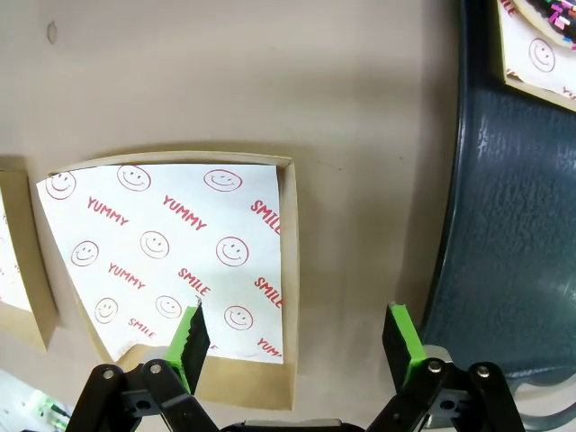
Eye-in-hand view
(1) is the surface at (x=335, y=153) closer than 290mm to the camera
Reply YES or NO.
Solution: YES
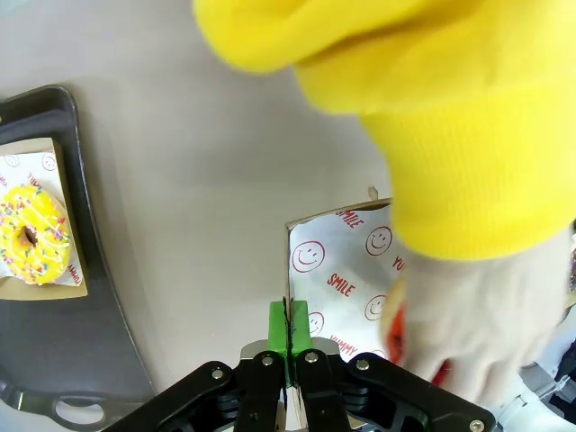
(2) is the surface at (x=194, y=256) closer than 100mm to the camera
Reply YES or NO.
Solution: NO
